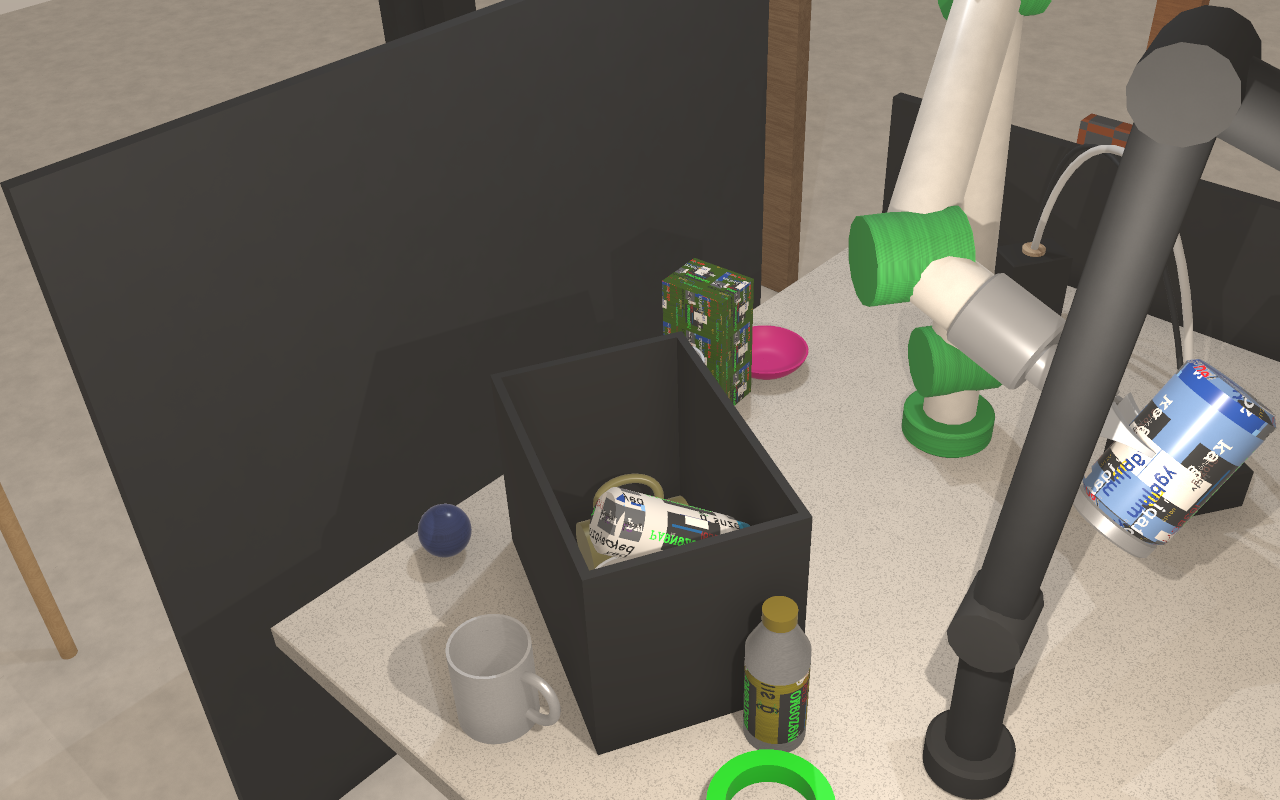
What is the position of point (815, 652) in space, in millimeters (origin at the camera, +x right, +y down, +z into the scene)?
(170, 244, 1173)

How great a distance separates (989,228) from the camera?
4.136 ft

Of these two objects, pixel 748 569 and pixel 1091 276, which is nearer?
pixel 1091 276

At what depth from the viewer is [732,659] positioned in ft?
3.52

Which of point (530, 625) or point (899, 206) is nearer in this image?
point (899, 206)

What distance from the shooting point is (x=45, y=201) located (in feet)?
3.75

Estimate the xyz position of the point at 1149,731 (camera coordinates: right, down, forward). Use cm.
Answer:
(45.6, 29.7, 108.6)

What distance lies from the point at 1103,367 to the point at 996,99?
0.51 metres

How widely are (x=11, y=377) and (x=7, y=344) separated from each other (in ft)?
0.50

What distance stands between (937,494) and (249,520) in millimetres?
820

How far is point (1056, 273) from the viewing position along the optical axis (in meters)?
1.54

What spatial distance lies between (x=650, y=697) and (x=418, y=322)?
68.2cm

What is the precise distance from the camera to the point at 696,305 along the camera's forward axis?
1403 mm

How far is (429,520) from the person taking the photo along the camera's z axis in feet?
4.16

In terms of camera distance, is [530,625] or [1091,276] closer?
[1091,276]

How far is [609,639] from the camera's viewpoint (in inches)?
39.54

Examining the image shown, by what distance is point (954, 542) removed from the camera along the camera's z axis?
4.224ft
